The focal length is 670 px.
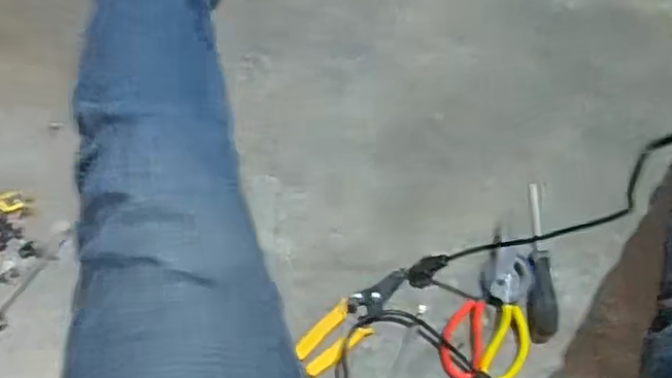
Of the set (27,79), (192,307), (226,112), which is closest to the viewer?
(192,307)

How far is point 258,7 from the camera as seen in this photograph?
0.834 meters

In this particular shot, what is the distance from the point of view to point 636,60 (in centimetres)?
83.0

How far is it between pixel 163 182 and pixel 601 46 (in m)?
0.620

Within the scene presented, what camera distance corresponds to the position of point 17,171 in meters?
0.782

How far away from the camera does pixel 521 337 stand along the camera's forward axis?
0.793m

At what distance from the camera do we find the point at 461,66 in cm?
82.0

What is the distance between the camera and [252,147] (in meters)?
0.838

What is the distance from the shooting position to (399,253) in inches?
33.22

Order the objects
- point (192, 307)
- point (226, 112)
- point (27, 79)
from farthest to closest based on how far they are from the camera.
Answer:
point (27, 79) > point (226, 112) > point (192, 307)

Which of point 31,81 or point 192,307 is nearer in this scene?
point 192,307

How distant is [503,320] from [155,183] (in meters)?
0.503

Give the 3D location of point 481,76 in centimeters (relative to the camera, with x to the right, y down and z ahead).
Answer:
(17.8, -13.5, 81.2)

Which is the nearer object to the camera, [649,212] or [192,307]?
[192,307]

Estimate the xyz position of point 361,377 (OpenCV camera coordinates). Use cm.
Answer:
(3.1, 22.6, 78.7)

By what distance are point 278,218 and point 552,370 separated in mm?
386

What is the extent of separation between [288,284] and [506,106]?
344mm

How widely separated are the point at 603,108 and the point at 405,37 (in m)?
0.271

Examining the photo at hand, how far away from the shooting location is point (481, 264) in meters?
0.801

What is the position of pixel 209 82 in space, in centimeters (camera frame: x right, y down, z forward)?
(-10.4, -8.8, 59.4)

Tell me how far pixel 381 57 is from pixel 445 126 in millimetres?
115

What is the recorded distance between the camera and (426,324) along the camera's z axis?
794mm

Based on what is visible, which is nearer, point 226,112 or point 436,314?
point 226,112
